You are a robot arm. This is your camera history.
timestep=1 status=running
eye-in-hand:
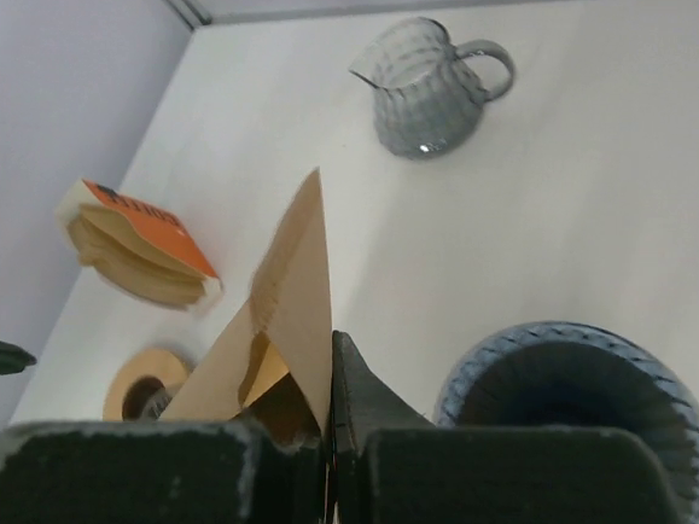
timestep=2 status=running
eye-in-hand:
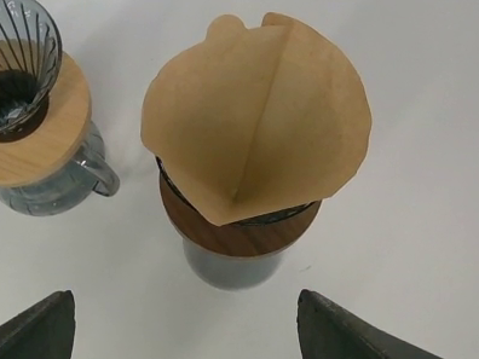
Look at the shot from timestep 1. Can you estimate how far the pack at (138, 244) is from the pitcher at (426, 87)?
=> 32cm
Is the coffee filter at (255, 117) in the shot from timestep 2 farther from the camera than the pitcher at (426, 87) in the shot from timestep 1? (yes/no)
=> no
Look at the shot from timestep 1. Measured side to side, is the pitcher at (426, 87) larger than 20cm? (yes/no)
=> no
